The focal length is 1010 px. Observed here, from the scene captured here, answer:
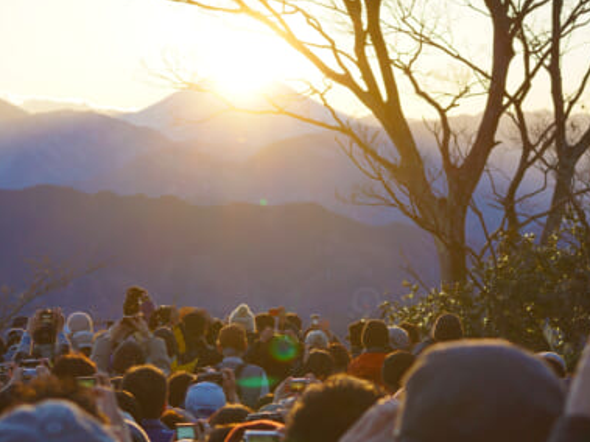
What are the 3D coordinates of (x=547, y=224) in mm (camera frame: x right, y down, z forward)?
(3466, 56, 14046)

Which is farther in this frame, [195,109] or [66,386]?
[195,109]

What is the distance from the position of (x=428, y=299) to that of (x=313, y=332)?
2.53 meters

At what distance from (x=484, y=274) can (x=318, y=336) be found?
83.4 inches

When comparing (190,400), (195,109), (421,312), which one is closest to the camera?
(190,400)

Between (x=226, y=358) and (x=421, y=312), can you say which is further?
(x=421, y=312)

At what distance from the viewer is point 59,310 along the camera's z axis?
8.93 m

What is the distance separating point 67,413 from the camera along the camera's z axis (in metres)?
2.03

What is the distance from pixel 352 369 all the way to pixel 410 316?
243 inches

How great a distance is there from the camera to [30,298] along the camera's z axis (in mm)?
20948

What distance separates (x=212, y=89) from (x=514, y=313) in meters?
5.40

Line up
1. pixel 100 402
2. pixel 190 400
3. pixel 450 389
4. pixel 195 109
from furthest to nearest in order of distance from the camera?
pixel 195 109
pixel 190 400
pixel 100 402
pixel 450 389

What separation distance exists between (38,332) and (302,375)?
2.43 metres

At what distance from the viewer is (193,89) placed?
13.6 meters

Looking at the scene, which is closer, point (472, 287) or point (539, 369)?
point (539, 369)

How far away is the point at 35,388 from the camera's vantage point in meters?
3.04

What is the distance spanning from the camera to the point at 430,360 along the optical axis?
206cm

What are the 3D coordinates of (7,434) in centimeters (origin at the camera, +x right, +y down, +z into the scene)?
(-56, 42, 195)

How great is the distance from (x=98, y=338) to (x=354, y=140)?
5683 mm

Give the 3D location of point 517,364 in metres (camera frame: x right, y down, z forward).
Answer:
(0.44, 0.29, 2.01)

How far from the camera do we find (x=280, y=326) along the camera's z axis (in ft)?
43.1

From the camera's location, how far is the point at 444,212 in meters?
13.1

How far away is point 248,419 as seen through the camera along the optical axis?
5173mm
